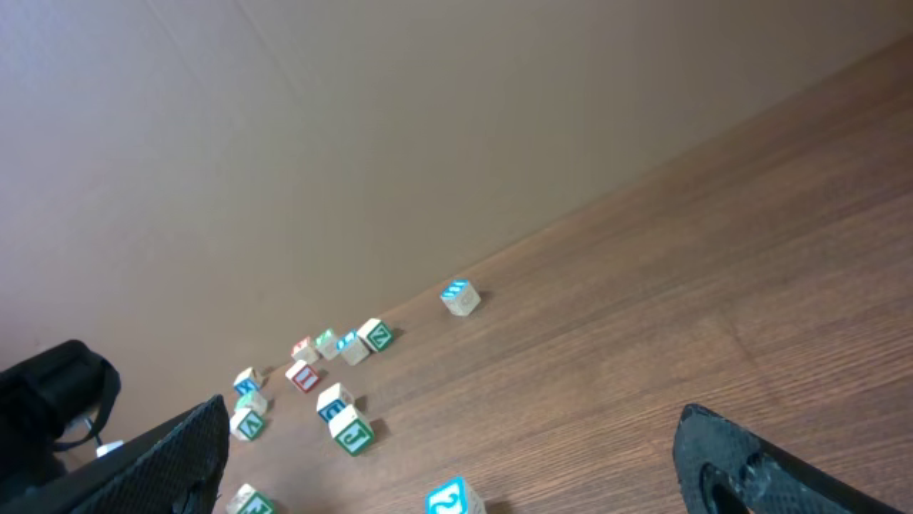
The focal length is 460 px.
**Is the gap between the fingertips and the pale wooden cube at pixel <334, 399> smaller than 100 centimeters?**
yes

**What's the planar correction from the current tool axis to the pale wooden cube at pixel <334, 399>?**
left by 12.8 centimeters, then down by 27.4 centimeters

